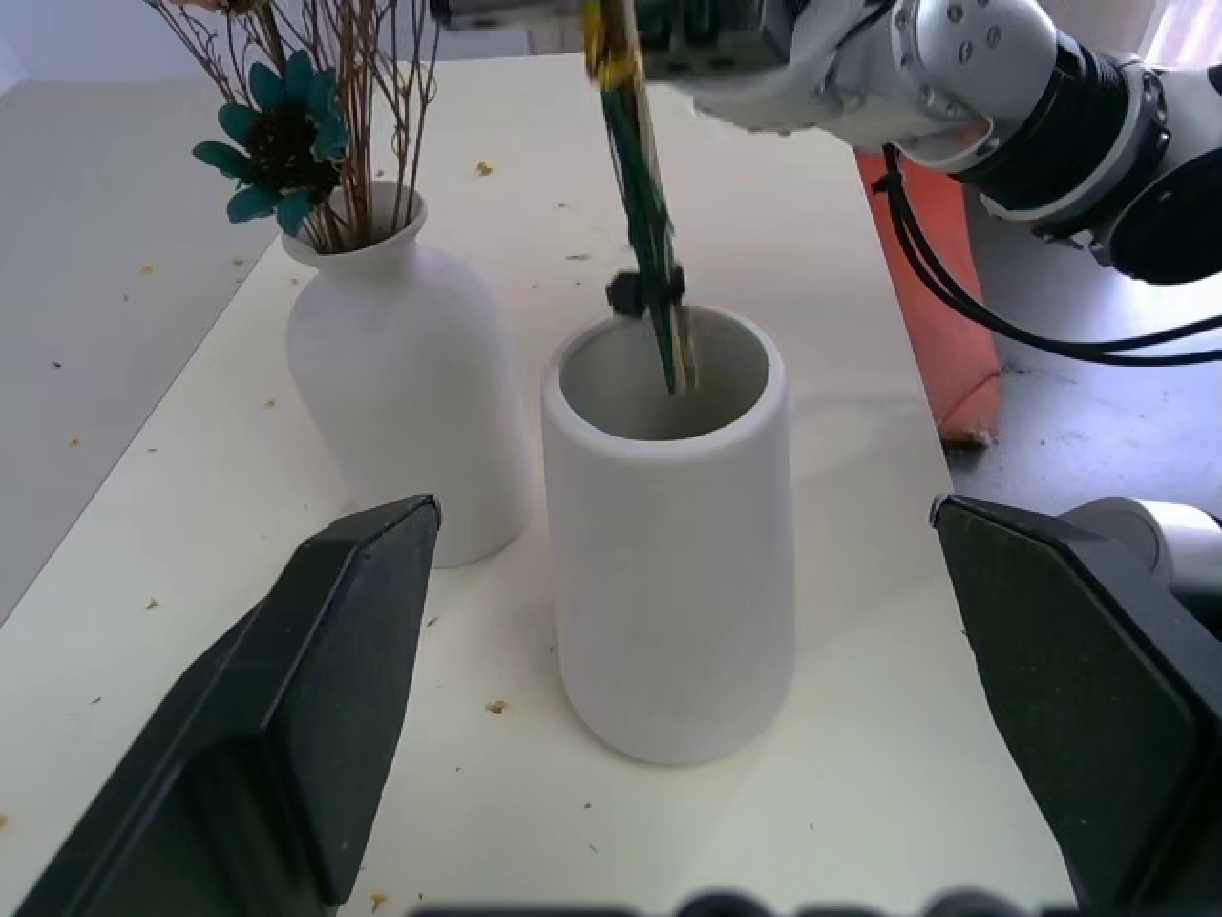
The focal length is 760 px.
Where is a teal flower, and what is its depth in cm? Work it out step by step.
Location: (294, 138)
Edge pixels: (228, 215), (333, 72)
Span in the image = √((333 − 228)² + (215 − 72)²) = 177 px
Actual span ≈ 4.6 cm
Distance = focal length × actual span / span in the image = 760 × 4.6 / 177 = 19.8 cm
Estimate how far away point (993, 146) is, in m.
0.263
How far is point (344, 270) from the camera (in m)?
0.217
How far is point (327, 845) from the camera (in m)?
0.067
